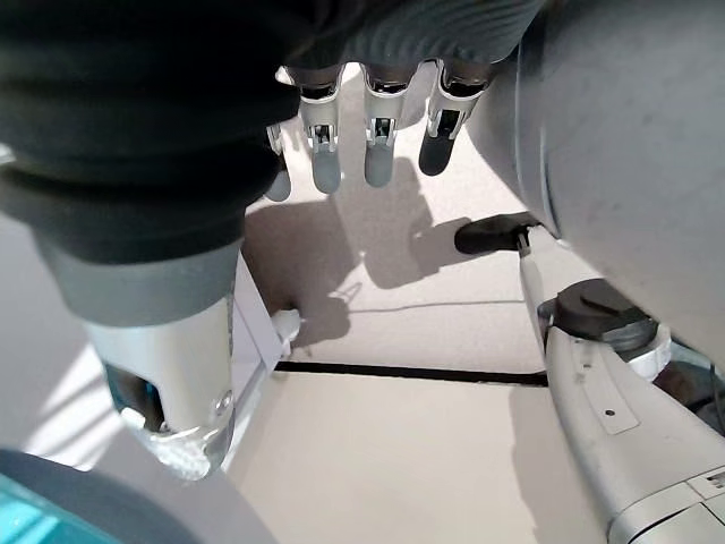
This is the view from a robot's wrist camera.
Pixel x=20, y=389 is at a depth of 0.338 m.
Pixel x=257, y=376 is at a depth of 0.756 m.
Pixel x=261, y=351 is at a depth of 0.765 m.
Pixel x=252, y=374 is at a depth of 0.737 m.
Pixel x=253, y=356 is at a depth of 0.736 m.
